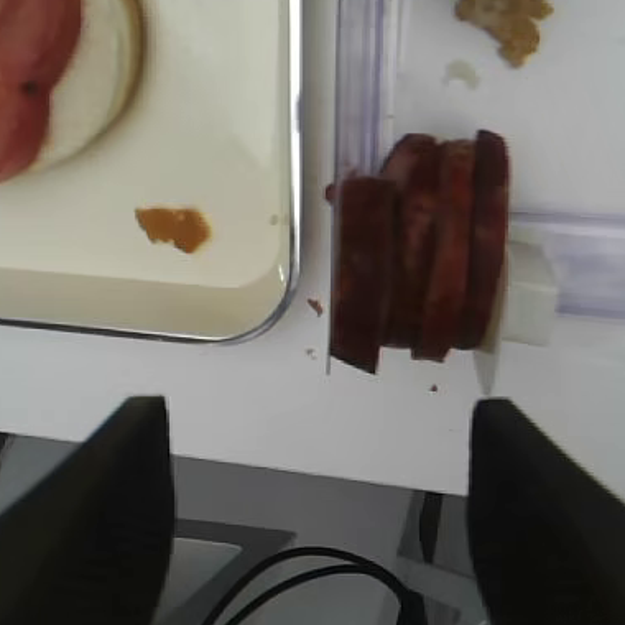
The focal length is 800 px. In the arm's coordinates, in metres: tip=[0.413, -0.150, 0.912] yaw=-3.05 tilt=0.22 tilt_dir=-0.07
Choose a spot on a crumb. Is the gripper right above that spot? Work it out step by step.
Crumb: at (502, 5)
Going straight down, the gripper lands at: (387, 277)
Offset right in the picture ≈ 0.021 m
Offset up in the picture ≈ 0.057 m
Picture right, in the arm's axes = (cos(yaw), sin(yaw)) = (cos(-3.05), sin(-3.05)) = (-0.996, -0.091)
Picture up, in the arm's axes = (-sin(yaw), cos(yaw)) = (0.091, -0.996)
Move = offset right × picture right + offset up × picture up = 0.021 × (-0.996, -0.091) + 0.057 × (0.091, -0.996) = (-0.016, -0.059) m
Goal = tip + move = (0.413, -0.150) + (-0.016, -0.059) = (0.397, -0.209) m
Distance to move = √((-0.016)² + (-0.059)²) = 0.061 m
Lined up (within 0.02 m)? 0.061 ≥ 0.02, so no
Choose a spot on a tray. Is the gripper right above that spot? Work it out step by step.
Tray: at (41, 249)
Going straight down, the gripper lands at: (387, 277)
Offset right in the picture ≈ -0.130 m
Offset up in the picture ≈ -0.027 m (measured in the arm's xy plane; from this camera angle, the point appears above the landing spot)
Picture right, in the arm's axes = (cos(yaw), sin(yaw)) = (cos(-3.05), sin(-3.05)) = (-0.996, -0.091)
Picture up, in the arm's axes = (-sin(yaw), cos(yaw)) = (0.091, -0.996)
Move = offset right × picture right + offset up × picture up = -0.130 × (-0.996, -0.091) + (-0.027) × (0.091, -0.996) = (0.127, 0.039) m
Goal = tip + move = (0.413, -0.150) + (0.127, 0.039) = (0.540, -0.111) m
Distance to move = √(0.127² + 0.039²) = 0.133 m
Lined up (within 0.02 m)? 0.133 ≥ 0.02, so no
